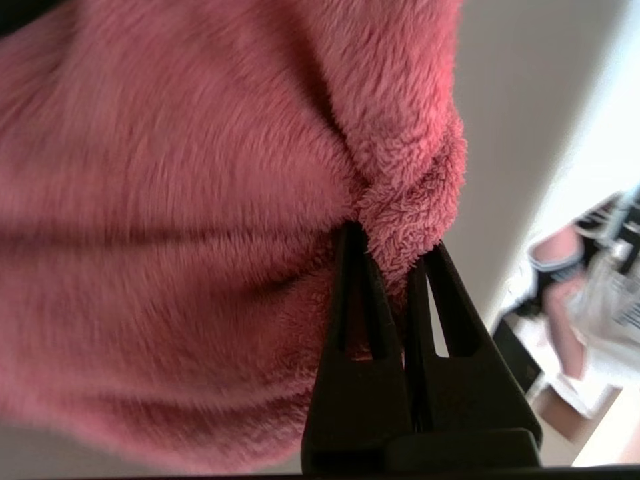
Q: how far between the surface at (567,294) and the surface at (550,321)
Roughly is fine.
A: Approximately 9 cm.
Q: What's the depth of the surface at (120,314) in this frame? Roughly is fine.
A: Estimated at 13 cm.
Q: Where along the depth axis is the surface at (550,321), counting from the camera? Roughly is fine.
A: The surface at (550,321) sits about 117 cm away.
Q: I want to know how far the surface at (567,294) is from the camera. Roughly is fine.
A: It's 118 cm away.
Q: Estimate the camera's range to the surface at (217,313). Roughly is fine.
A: Looks like 14 cm.
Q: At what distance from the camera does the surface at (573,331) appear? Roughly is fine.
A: Roughly 116 cm from the viewpoint.
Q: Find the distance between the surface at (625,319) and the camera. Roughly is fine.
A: That's 113 cm.
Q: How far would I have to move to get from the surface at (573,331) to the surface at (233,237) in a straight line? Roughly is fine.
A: Around 130 cm, point to point.
